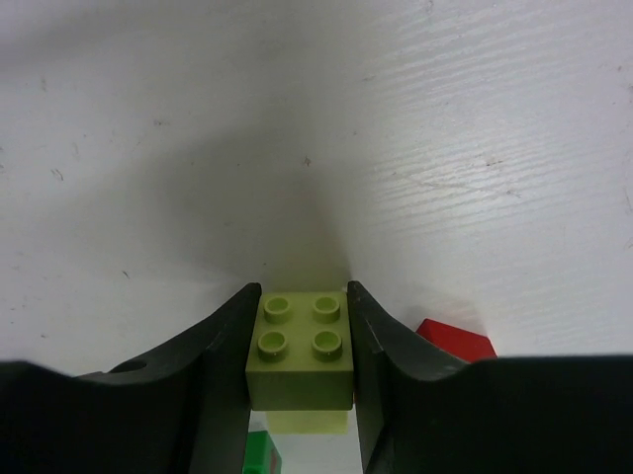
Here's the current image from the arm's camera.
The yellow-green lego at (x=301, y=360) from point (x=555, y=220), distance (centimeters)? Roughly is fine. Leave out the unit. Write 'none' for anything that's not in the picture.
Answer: 10
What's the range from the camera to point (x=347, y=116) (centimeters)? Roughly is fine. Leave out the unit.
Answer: 12
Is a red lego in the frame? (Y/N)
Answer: Y
